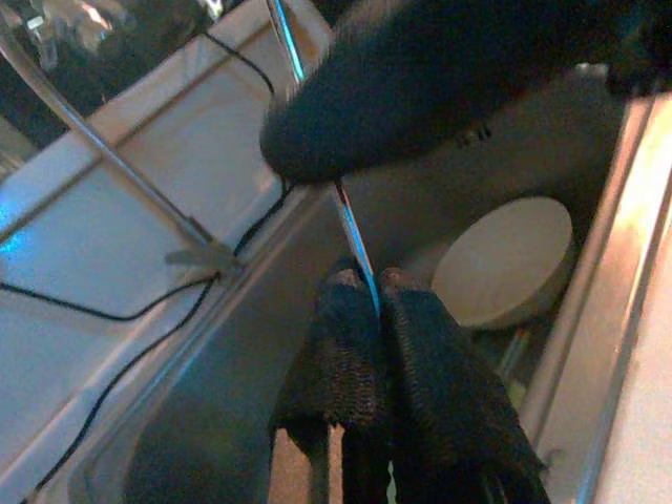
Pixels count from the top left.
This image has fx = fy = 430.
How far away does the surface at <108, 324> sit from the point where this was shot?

roughly 47.0 cm

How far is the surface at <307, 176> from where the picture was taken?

roughly 8.8 cm

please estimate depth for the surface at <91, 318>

roughly 45.9 cm

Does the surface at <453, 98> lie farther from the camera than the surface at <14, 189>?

no

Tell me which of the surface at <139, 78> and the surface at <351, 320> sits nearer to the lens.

the surface at <351, 320>

